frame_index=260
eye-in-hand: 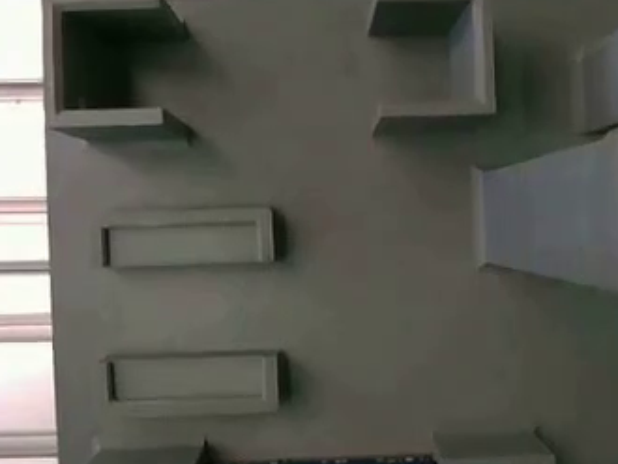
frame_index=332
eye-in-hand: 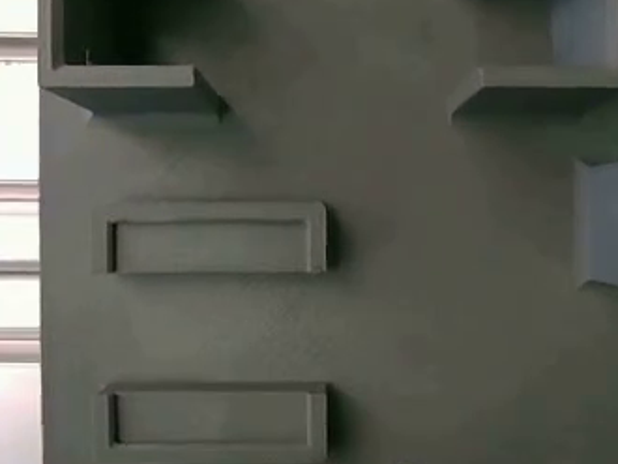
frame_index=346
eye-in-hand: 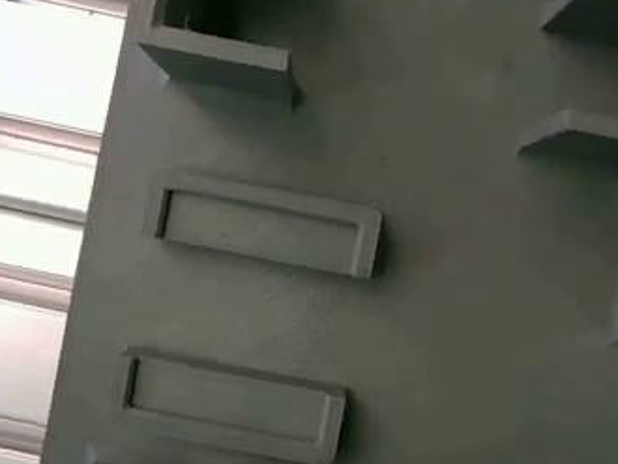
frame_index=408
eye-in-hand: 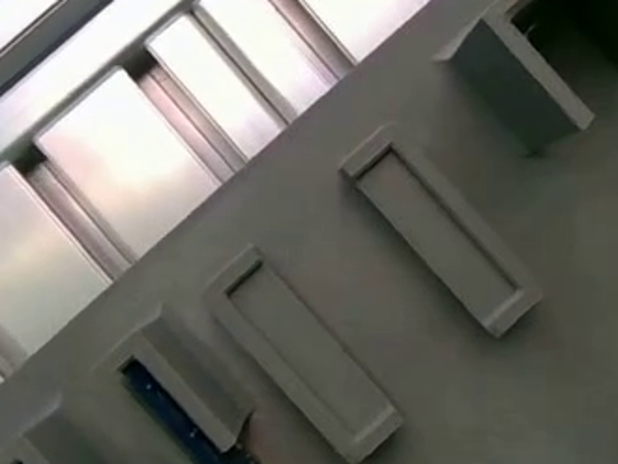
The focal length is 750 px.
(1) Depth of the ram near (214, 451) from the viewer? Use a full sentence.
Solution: Along the camera's viewing axis, the ram near (214, 451) is 175mm out.
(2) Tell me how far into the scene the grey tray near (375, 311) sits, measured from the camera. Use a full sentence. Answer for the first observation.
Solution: The scene depth at the grey tray near (375, 311) is 246mm.
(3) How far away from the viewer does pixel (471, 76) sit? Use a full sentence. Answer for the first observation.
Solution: In camera coordinates, pixel (471, 76) has a depth of 215mm.
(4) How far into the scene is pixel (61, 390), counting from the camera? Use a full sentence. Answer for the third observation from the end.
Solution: The depth of pixel (61, 390) is 197mm.
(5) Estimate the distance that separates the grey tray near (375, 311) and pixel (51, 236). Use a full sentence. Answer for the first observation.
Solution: The 3D distance between the grey tray near (375, 311) and pixel (51, 236) comes to 110mm.
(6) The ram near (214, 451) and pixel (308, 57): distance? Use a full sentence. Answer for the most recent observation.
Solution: In the real scene, the ram near (214, 451) and pixel (308, 57) are separated by 106mm, point to point.
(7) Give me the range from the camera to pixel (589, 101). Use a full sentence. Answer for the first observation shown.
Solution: Pixel (589, 101) has a depth from the camera of 236mm.
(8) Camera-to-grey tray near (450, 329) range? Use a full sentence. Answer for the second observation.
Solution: The range from the camera to the grey tray near (450, 329) is 195mm.
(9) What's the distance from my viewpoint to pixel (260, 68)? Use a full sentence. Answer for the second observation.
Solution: The image puts pixel (260, 68) at a depth of 194mm.
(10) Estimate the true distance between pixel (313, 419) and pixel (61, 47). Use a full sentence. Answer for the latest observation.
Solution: From pixel (313, 419) to pixel (61, 47) it is 120mm.
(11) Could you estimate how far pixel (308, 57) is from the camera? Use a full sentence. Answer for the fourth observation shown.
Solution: In camera coordinates, pixel (308, 57) has a depth of 204mm.
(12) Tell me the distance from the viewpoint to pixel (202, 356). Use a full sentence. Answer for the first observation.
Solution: The range from the camera to pixel (202, 356) is 239mm.
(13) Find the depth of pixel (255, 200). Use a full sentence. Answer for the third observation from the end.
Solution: The distance from the camera to pixel (255, 200) comes out to 195mm.
